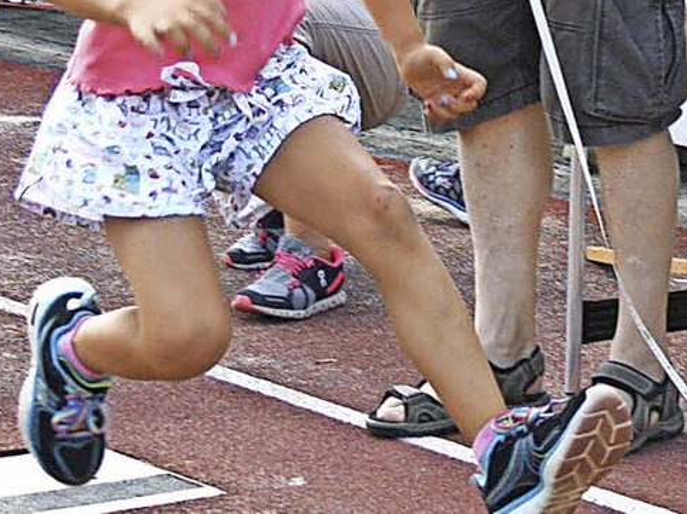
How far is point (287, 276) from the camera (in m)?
10.703
